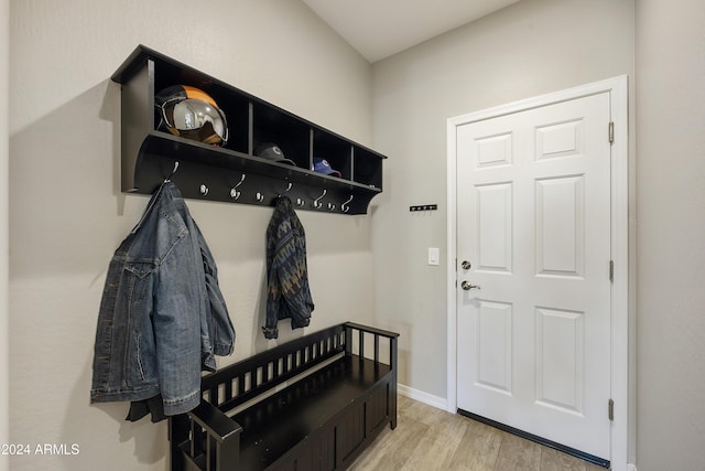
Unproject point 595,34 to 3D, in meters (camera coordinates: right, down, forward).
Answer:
(1.42, -1.17, 1.65)

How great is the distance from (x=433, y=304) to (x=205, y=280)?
1.68 m

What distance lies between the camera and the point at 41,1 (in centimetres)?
94

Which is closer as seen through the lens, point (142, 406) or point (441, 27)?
point (142, 406)

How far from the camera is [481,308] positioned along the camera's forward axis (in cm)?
201

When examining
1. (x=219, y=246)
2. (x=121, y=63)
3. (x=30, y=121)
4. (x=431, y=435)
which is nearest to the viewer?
(x=30, y=121)

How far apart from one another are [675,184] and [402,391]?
215cm

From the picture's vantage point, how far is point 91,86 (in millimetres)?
1037

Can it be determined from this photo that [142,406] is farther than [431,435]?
No

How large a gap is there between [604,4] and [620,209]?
3.85 ft

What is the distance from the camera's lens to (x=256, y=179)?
5.07ft

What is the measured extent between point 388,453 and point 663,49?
2411 mm

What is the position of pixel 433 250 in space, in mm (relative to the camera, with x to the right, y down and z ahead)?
(636, 121, 2221)

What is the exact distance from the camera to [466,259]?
6.81ft

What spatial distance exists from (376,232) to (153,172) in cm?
172

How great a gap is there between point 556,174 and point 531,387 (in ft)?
4.50

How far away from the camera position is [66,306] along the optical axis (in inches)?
38.9

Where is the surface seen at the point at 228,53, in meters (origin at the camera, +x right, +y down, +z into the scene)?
(-0.64, -0.95, 1.47)

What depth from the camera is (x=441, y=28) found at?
6.91ft

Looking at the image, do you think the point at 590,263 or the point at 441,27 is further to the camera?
the point at 441,27

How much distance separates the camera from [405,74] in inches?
93.0

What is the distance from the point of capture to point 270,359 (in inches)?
63.7

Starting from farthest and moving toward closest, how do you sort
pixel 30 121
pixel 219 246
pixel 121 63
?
pixel 219 246, pixel 121 63, pixel 30 121
